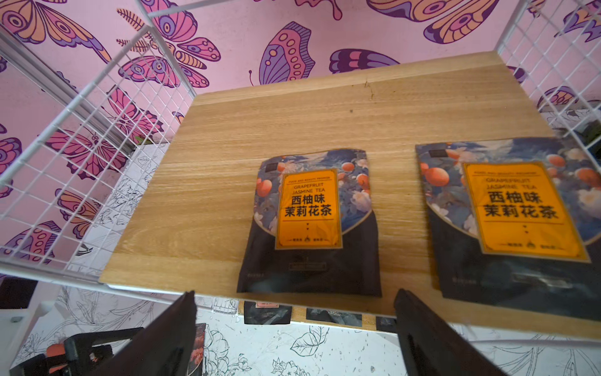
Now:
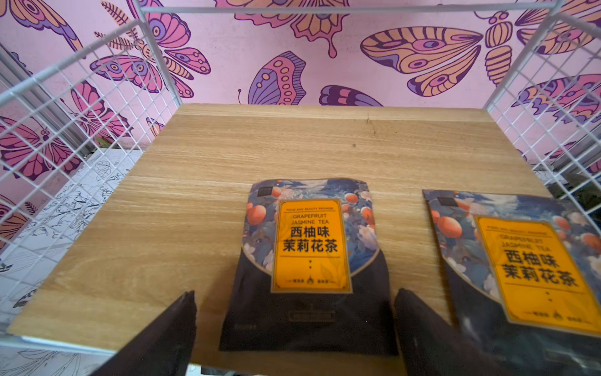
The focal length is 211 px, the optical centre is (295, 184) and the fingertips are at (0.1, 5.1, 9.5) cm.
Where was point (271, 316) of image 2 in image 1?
[275, 267]
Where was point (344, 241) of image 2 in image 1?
[337, 205]
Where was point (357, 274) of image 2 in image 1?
[348, 232]
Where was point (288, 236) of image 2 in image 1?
[289, 204]
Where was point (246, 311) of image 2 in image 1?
[256, 263]
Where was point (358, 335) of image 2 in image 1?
[346, 280]
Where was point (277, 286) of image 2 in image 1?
[280, 244]
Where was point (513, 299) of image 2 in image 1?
[490, 234]
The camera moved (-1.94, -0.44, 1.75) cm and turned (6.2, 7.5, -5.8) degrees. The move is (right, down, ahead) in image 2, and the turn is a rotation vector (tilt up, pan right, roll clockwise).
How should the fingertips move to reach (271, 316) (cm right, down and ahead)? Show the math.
In image 1: (275, 267)
Lens distortion: small
Corrected for the turn = (275, 267) rotated by (-6.2, -7.5, 5.8) degrees = (235, 293)
Disparity in x = 235 − 271 = -36 px
Pixels from centre = 235 − 295 = -60 px
Depth = (focal length × move right − pixels from centre × move ahead) ÷ disparity = (211 × (-1.94) − (-60) × 1.75) ÷ (-36) = (-409.34 − (-105)) ÷ (-36) = -304.34 ÷ (-36) = 8.5 cm
Right of the camera ≈ -0.9 cm
Down from the camera ≈ 4.9 cm
Offset = (right, down, depth) − fingertips = (-0.9, 4.9, 8.5) − (0.1, 5.1, 9.5) = (-1.0, -0.2, -1.0) cm
Is that point where the fingertips would close? yes
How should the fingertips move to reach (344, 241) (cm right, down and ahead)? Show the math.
In image 1: (337, 205)
Lens distortion: small
Corrected for the turn = (337, 205) rotated by (-6.2, -7.5, 5.8) degrees = (306, 231)
Disparity in x = 306 − 344 = -38 px
Pixels from centre = 306 − 295 = 11 px
Depth = (focal length × move right − pixels from centre × move ahead) ÷ disparity = (211 × (-1.94) − 11 × 1.75) ÷ (-38) = (-409.34 − 19.25) ÷ (-38) = -428.59 ÷ (-38) = 11.3 cm
Right of the camera ≈ 2.6 cm
Down from the camera ≈ 2.8 cm
Offset = (right, down, depth) − fingertips = (2.6, 2.8, 11.3) − (0.1, 5.1, 9.5) = (2.5, -2.3, 1.8) cm
Is that point where the fingertips would close? no
